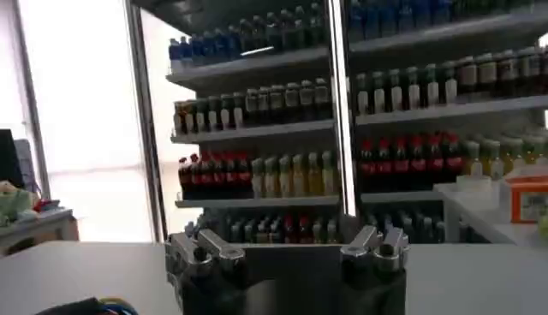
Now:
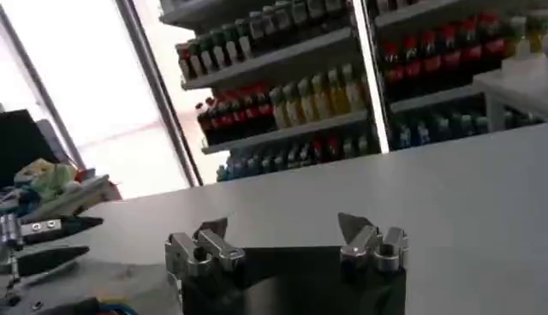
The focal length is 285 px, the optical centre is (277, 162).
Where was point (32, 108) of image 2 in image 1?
[16, 128]
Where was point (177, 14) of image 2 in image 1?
[184, 76]
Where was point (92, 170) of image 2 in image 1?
[56, 202]
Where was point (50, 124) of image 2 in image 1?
[29, 145]
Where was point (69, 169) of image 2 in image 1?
[32, 197]
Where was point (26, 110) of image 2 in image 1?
[8, 130]
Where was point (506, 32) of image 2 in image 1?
[463, 152]
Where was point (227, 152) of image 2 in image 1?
[200, 210]
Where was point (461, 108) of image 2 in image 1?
[424, 210]
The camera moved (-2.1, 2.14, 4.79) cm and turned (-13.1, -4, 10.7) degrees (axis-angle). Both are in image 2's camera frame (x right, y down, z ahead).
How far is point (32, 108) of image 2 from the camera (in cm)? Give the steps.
Match in image 1: (16, 128)
Lens distortion: small
With the camera's turn undone = (16, 128) rotated by (13.1, 4, -10.7) degrees = (35, 111)
Shift in x = 35 - 32 = 3 px, too small to triangulate
Estimated depth ≈ 265.7 cm
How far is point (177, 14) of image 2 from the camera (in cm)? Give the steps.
Match in image 1: (184, 76)
Lens distortion: small
With the camera's turn undone = (184, 76) rotated by (13.1, 4, -10.7) degrees = (176, 21)
Shift in y = 21 - 14 = 7 px, too small to triangulate
Estimated depth ≈ 142.1 cm
